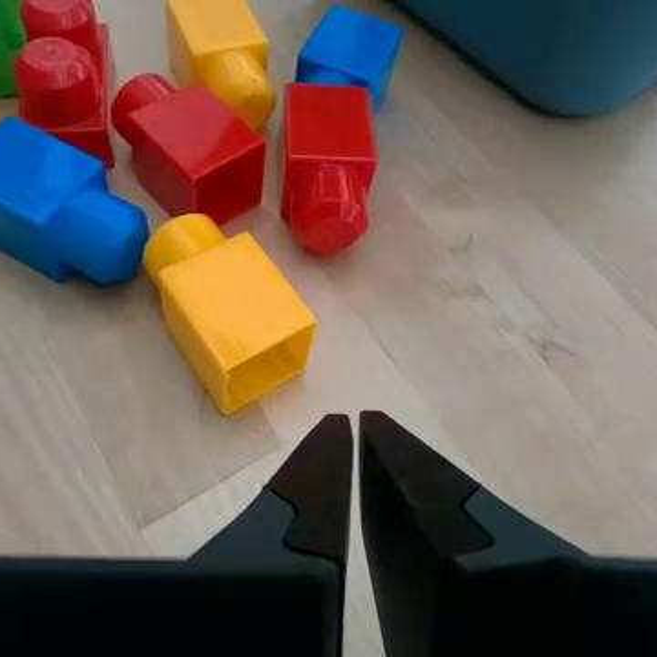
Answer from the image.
Is 'go left' good advice for getting the gripper to the blue block seen at column 46, row 216, judging by the camera view?
=> Yes.
In a left-right mirrored copy of the photo, which side of the yellow block seen at column 216, row 37 is the blue block seen at column 46, row 216 on, left or right?
=> Right.
